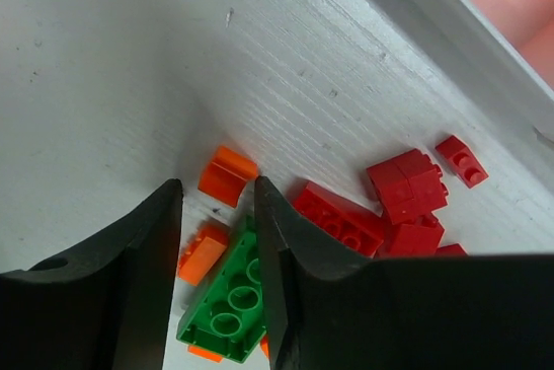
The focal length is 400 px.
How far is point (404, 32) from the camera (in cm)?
12.8
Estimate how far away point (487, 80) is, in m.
0.13
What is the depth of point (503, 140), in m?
0.14
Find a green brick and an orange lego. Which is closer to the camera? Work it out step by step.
Green brick: at (224, 323), depth ≈ 16.9 cm
Orange lego: at (228, 172), depth ≈ 14.6 cm
Depths: 14.6 < 16.9
Answer: orange lego
